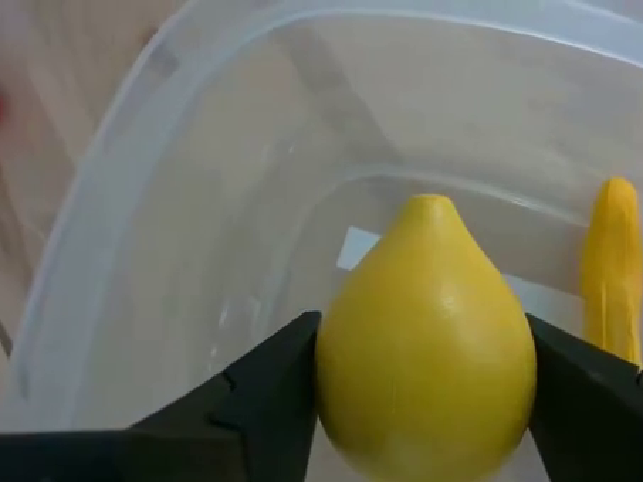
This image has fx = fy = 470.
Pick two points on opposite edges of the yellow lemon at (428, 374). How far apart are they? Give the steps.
Real span ≈ 4.6 cm
Opposite edges: (354, 268), (495, 471)
Span in pixels = √((495 − 354)² + (471 − 268)²) = 247 px
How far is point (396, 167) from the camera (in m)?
0.14
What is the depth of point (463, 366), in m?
0.08
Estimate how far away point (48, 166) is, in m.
0.14
